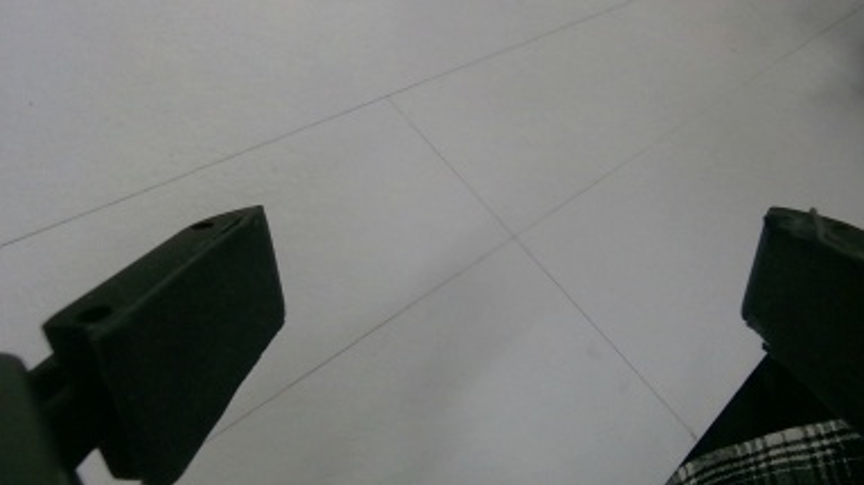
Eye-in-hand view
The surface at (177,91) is 0.0 inches above the table.
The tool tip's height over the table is 3.2 inches.
